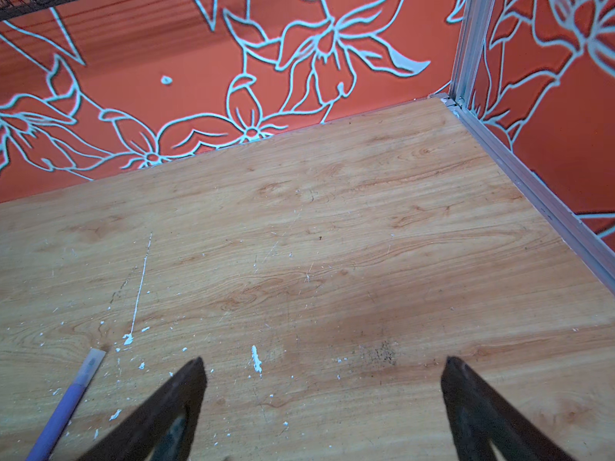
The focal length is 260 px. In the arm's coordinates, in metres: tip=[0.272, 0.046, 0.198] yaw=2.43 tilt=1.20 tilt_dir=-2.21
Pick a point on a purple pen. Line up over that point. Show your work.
Purple pen: pixel (46, 441)
Spot straight below the gripper: (364, 428)
Offset right in the picture ≈ -0.315 m
Offset up in the picture ≈ -0.002 m
Picture right, in the arm's axes = (cos(yaw), sin(yaw)) = (cos(2.43), sin(2.43)) = (-0.757, 0.653)
Picture up, in the arm's axes = (-sin(yaw), cos(yaw)) = (-0.653, -0.757)
Move = offset right × picture right + offset up × picture up = -0.315 × (-0.757, 0.653) + (-0.002) × (-0.653, -0.757) = (0.240, -0.204) m
Goal = tip + move = (0.272, 0.046) + (0.240, -0.204) = (0.512, -0.158) m
Length of the move = √(0.240² + (-0.204)²) = 0.315 m
Lined up before the move (within 0.02 m)? 0.315 ≥ 0.02, so no
